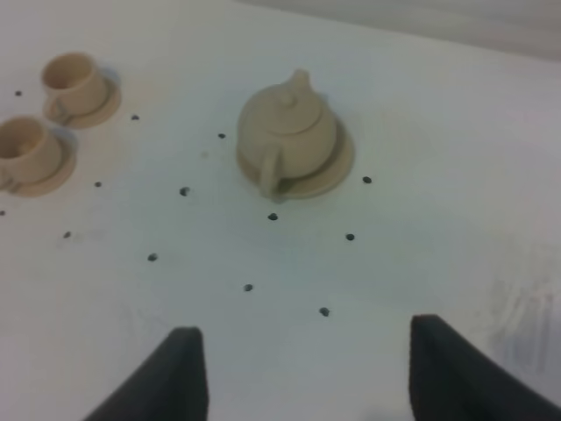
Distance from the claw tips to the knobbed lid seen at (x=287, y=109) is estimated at 34.4 centimetres.
